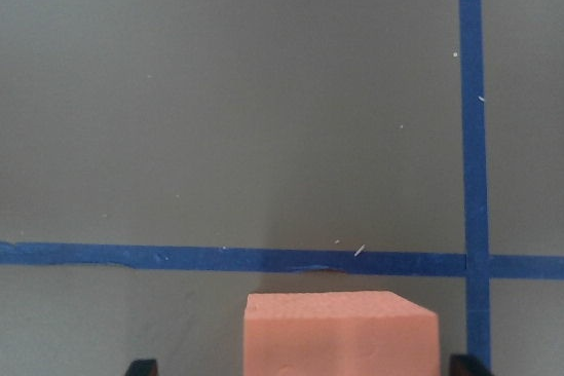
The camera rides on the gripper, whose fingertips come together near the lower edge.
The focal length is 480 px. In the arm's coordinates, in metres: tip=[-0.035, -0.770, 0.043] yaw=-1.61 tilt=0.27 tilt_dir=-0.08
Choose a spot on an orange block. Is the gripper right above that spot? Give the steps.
Orange block: pixel (341, 365)
Spot straight below the gripper: (300, 368)
Error right in the picture: about 0.010 m
Error up in the picture: about 0.005 m
Picture right, in the arm's axes = (cos(yaw), sin(yaw)) = (cos(-1.61), sin(-1.61)) = (-0.039, -0.999)
Picture up, in the arm's axes = (-sin(yaw), cos(yaw)) = (0.999, -0.039)
Move = error right * picture right + error up * picture up = 0.010 * (-0.039, -0.999) + 0.005 * (0.999, -0.039) = (0.005, -0.010) m
Goal = tip + move = (-0.035, -0.770) + (0.005, -0.010) = (-0.030, -0.780) m
Length of the move = sqrt(0.005^2 + (-0.010)^2) = 0.011 m
Lined up (within 0.02 m)? 0.011 < 0.02, so yes
